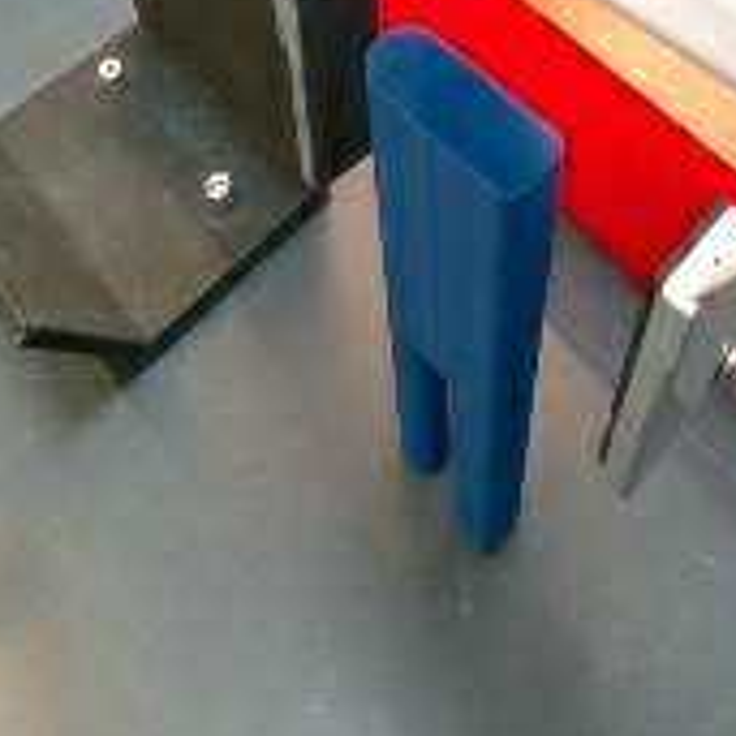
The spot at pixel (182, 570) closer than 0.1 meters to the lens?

no

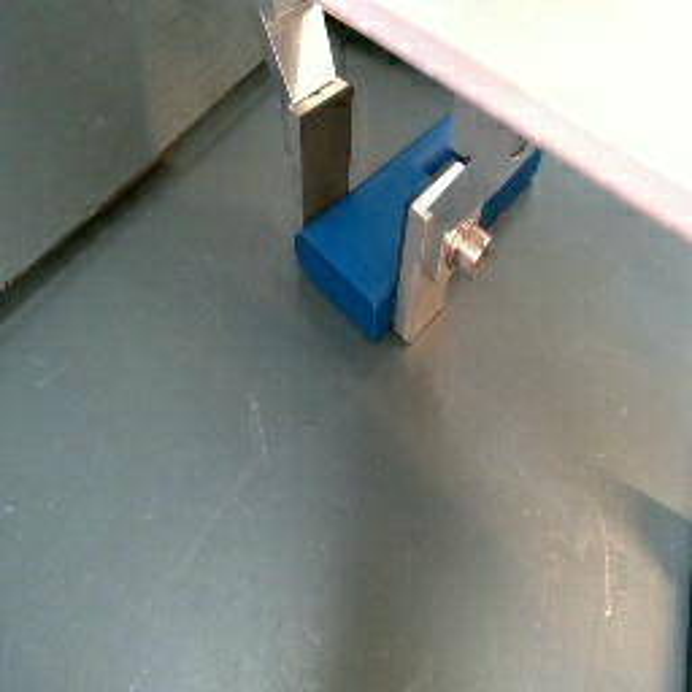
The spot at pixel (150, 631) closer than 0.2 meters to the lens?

yes

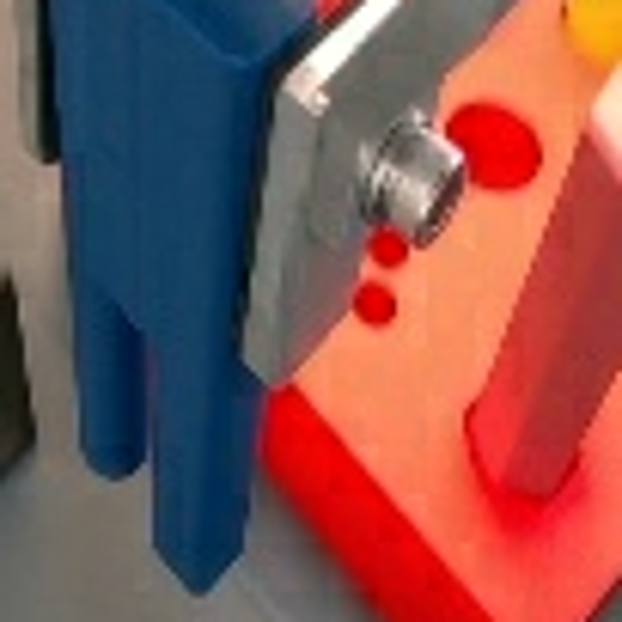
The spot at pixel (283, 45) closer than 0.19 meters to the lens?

yes

